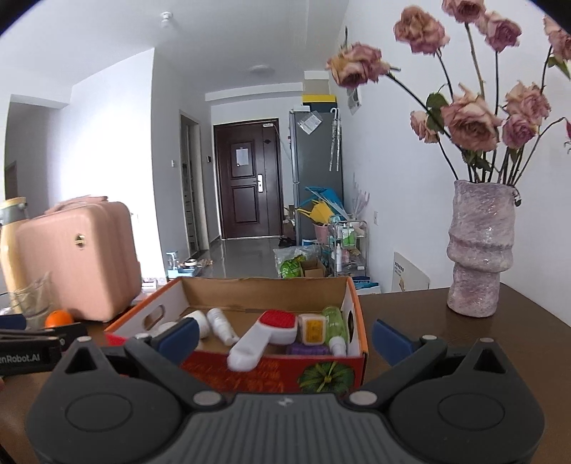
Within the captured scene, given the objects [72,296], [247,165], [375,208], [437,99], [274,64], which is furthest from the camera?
[247,165]

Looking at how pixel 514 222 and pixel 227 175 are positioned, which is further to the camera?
pixel 227 175

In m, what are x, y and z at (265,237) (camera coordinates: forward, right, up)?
(4.843, -0.382, 0.375)

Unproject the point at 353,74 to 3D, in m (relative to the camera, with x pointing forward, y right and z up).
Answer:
(0.251, 0.078, 0.215)

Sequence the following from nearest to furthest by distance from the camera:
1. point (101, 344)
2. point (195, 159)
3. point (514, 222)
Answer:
1. point (514, 222)
2. point (101, 344)
3. point (195, 159)

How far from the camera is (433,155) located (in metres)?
0.896

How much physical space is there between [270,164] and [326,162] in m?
1.922

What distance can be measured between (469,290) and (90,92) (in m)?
3.849

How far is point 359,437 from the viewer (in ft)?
0.142

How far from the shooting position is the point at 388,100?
1229mm

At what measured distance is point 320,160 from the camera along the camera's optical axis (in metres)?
2.843

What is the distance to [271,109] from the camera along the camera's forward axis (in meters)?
4.188

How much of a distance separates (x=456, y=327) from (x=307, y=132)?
9.224 ft

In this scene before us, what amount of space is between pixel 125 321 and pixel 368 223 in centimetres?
186.9

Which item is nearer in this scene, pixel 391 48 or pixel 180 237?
pixel 391 48

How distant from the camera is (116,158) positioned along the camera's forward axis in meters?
2.348

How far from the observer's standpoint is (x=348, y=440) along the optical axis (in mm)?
42

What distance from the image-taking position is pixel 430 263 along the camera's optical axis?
3.315 feet

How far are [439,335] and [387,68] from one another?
40.3cm

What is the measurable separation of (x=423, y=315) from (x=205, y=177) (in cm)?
418.6

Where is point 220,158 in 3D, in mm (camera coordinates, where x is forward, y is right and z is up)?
(4488, -1202, 1803)

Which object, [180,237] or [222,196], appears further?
[222,196]

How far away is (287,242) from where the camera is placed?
4.115 meters
